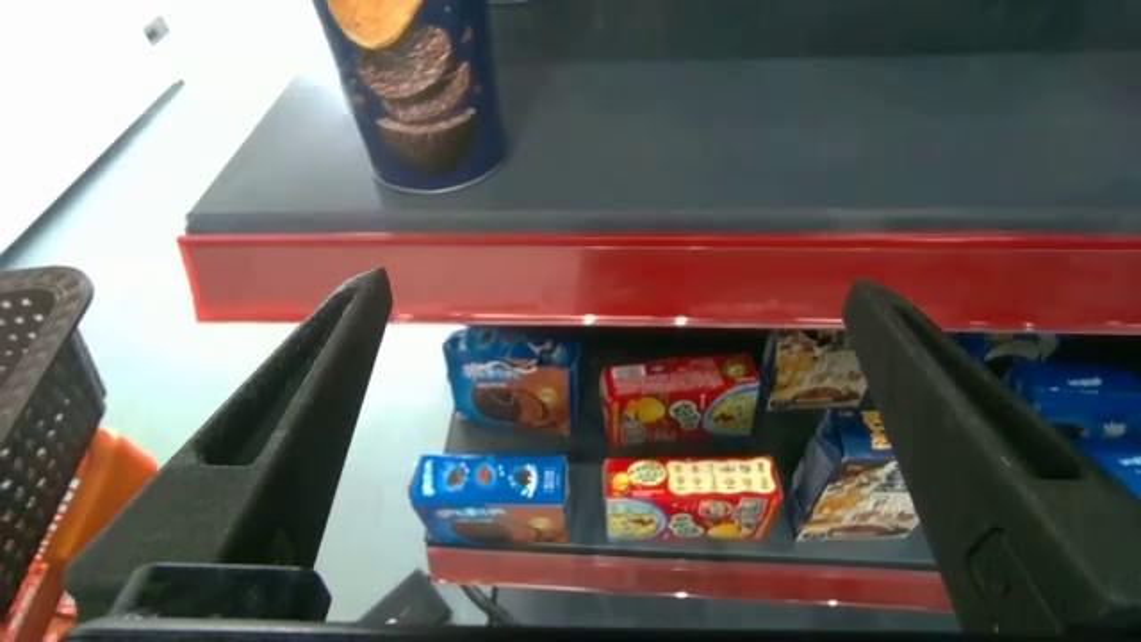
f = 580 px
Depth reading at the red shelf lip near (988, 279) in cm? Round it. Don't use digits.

Twenty-three centimetres

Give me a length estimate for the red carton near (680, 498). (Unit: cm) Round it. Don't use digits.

Fifteen centimetres

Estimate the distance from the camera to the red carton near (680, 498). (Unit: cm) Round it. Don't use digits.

Forty-nine centimetres

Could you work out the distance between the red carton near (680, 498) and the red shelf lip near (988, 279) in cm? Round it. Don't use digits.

Thirty-one centimetres

